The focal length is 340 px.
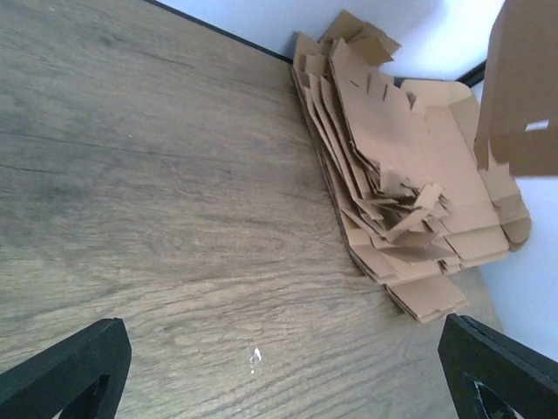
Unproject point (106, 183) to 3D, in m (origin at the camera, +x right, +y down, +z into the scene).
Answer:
(-0.159, -0.026, 0.308)

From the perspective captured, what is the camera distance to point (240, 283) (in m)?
0.354

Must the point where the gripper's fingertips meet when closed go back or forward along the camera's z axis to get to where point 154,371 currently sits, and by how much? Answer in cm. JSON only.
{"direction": "forward", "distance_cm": 17.6}

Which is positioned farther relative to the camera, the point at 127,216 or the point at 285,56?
the point at 285,56

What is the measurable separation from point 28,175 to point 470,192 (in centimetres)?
77.7

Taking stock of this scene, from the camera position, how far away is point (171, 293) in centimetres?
30.5

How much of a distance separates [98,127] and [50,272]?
0.478 ft

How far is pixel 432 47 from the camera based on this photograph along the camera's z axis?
70.2 cm

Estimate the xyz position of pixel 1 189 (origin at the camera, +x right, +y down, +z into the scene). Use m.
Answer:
(-0.213, -0.017, 0.255)

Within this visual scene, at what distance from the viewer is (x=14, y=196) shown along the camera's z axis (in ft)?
0.848

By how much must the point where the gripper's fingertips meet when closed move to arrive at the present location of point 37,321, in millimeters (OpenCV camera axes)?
(-173, 42, 143)

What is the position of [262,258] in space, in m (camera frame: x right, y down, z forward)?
(-0.022, 0.052, 0.385)

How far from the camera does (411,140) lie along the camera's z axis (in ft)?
2.277

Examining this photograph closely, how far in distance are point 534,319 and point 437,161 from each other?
392 mm

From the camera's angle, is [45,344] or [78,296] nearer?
[45,344]

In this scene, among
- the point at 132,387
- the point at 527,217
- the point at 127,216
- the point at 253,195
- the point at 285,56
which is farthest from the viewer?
the point at 527,217

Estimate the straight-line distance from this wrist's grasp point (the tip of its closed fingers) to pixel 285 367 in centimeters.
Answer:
28.1

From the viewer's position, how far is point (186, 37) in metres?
0.453

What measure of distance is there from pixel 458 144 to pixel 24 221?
824mm

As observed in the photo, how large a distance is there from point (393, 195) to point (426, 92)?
1.285 feet

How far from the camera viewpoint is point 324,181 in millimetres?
518

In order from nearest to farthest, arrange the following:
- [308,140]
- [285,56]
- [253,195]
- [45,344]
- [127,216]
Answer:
[45,344] < [127,216] < [253,195] < [308,140] < [285,56]

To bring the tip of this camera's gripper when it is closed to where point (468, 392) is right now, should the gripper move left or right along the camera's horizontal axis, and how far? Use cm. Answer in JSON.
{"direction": "right", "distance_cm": 4.4}

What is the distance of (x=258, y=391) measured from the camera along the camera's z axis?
319 mm

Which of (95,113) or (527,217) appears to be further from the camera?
(527,217)

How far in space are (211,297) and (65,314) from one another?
0.121 metres

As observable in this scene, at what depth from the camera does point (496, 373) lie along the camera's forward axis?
0.071 metres
